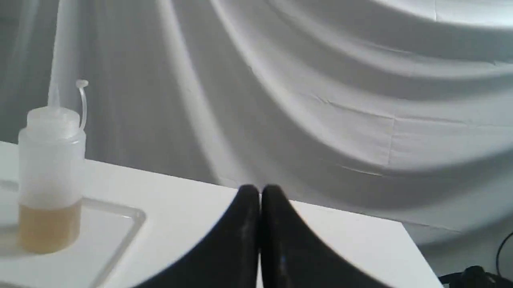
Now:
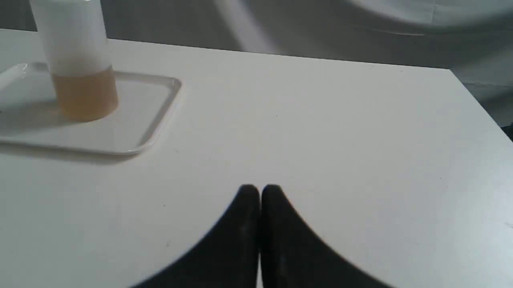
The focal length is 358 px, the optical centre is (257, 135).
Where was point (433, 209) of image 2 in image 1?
out of view
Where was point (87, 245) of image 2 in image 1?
out of view
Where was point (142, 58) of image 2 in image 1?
[113, 182]
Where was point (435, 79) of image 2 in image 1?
[392, 224]
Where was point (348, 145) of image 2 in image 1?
out of view
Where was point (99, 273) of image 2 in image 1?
out of view
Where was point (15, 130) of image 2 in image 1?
out of view
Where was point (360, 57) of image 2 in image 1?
[323, 191]
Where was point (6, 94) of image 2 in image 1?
out of view
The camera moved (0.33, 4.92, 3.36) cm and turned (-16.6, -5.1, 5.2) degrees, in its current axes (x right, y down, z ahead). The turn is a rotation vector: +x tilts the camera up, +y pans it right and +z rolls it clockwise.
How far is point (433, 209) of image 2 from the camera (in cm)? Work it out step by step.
Same point in image 1: out of view, so can't triangulate
Depth by eye: about 39.3 cm
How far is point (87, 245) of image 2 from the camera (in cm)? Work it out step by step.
Same point in image 1: out of view, so can't triangulate
Depth by eye: about 31.0 cm
